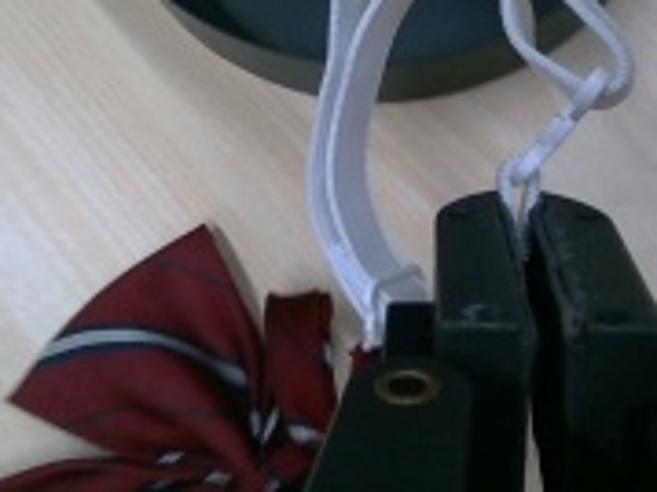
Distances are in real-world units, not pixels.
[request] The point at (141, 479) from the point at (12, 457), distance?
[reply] ~3.4 cm
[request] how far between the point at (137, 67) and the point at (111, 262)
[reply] Somewhere around 5.1 cm.
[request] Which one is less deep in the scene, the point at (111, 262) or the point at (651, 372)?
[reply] The point at (651, 372) sits closer.
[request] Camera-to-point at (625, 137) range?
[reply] 19.2 cm, roughly.
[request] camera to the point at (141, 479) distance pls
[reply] That's 19.6 cm.
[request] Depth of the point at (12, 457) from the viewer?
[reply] I'd say 20.6 cm.
